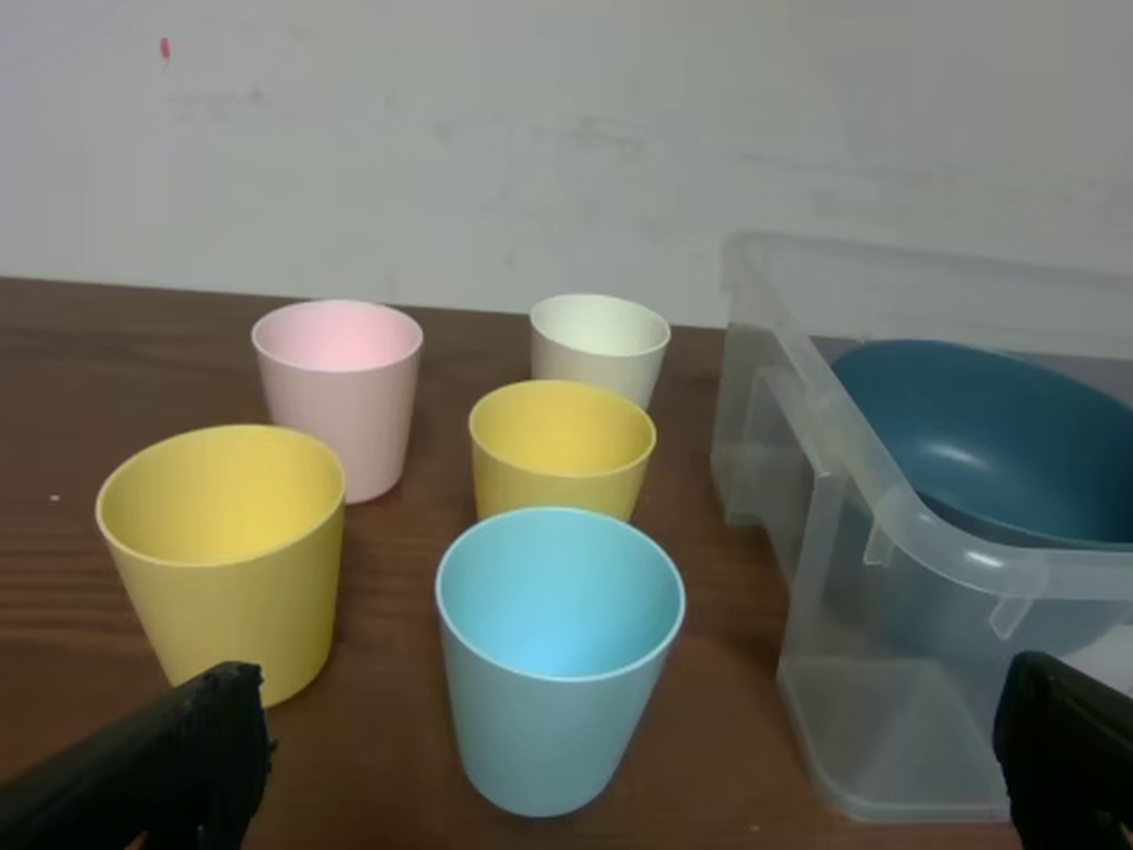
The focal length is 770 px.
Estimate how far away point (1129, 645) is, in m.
0.210
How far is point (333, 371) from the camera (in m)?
0.332
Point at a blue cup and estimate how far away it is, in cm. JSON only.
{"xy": [560, 589], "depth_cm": 27.6}
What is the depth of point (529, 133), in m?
0.539
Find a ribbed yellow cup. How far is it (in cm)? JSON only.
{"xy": [220, 506], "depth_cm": 29.2}
